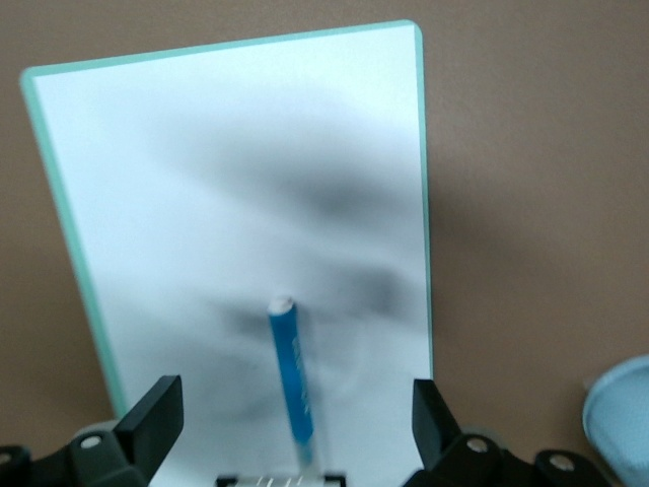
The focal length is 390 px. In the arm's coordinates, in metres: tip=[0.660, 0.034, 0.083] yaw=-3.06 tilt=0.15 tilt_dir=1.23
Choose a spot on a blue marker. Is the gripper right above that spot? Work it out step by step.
Blue marker: pixel (282, 314)
Spot straight below the gripper: (316, 306)
Offset right in the image ≈ -0.020 m
Offset up in the image ≈ 0.001 m
Image right, in the arm's axes = (cos(yaw), sin(yaw)) = (cos(-3.06), sin(-3.06)) = (-0.997, -0.082)
Image up, in the arm's axes = (-sin(yaw), cos(yaw)) = (0.082, -0.997)
Move = offset right × image right + offset up × image up = -0.020 × (-0.997, -0.082) + 0.001 × (0.082, -0.997) = (0.020, 0.001) m
New position = tip + move = (0.660, 0.034) + (0.020, 0.001) = (0.680, 0.035) m
Distance to move = √(0.020² + 0.001²) = 0.02002 m
Lined up (within 0.02 m)? 0.02002 ≥ 0.02, so no
